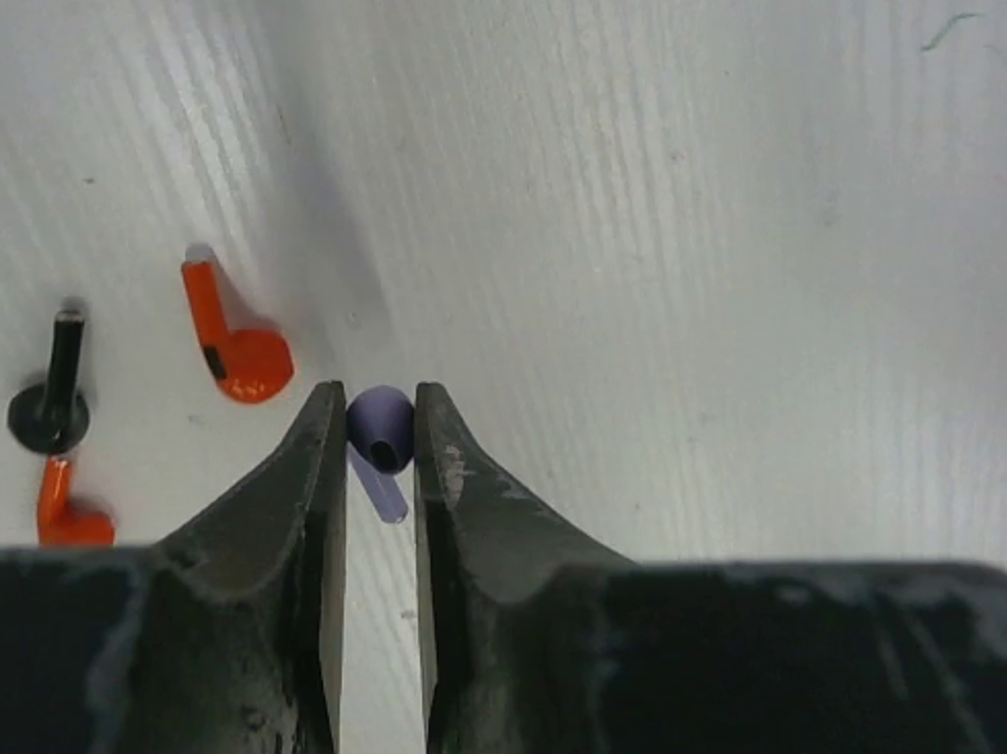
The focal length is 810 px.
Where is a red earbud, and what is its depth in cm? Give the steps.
Pixel: (237, 351)
Edge pixels: (189, 299), (278, 391)
Size in the image = √((278 − 189)² + (391 − 299)²) = 128 px
Real size ≈ 2.6 cm
Distance = focal length × real size ÷ size in the image = 810 × 2.6 ÷ 128 = 16.5 cm
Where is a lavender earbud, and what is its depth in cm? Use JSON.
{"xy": [382, 427], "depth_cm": 13.7}
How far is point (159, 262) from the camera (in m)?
0.159
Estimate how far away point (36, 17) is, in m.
0.136
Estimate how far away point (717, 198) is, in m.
0.157
